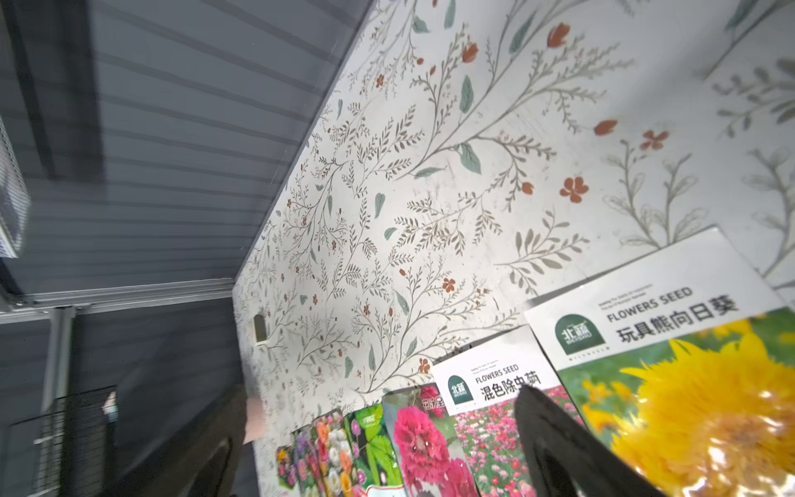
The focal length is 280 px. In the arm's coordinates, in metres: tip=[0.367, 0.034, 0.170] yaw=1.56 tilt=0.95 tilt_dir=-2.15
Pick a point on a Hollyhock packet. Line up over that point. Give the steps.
Hollyhock packet: pixel (420, 427)
Spot straight below the gripper: (560, 319)
Error right in the picture ≈ -0.131 m
Error up in the picture ≈ -0.135 m
Picture right, in the arm's axes = (cos(yaw), sin(yaw)) = (cos(1.56), sin(1.56)) = (0.011, 1.000)
Picture up, in the arm's axes = (-sin(yaw), cos(yaw)) = (-1.000, 0.011)
Move = error right · picture right + error up · picture up = -0.131 · (0.011, 1.000) + (-0.135) · (-1.000, 0.011) = (0.134, -0.132) m
New position = tip + move = (0.367, 0.034) + (0.134, -0.132) = (0.501, -0.098) m
Distance to move = √(0.134² + (-0.132)²) = 0.188 m
Lined up already (within 0.02 m)? 0.188 ≥ 0.02, so no
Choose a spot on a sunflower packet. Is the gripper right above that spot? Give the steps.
Sunflower packet: pixel (666, 342)
Spot straight below the gripper: (560, 319)
Error right in the picture ≈ 0.054 m
Error up in the picture ≈ -0.002 m
Picture right, in the arm's axes = (cos(yaw), sin(yaw)) = (cos(1.56), sin(1.56)) = (0.011, 1.000)
Picture up, in the arm's axes = (-sin(yaw), cos(yaw)) = (-1.000, 0.011)
Move = error right · picture right + error up · picture up = 0.054 · (0.011, 1.000) + (-0.002) · (-1.000, 0.011) = (0.003, 0.054) m
New position = tip + move = (0.367, 0.034) + (0.003, 0.054) = (0.370, 0.088) m
Distance to move = √(0.003² + 0.054²) = 0.054 m
Lined up (within 0.02 m)? 0.054 ≥ 0.02, so no
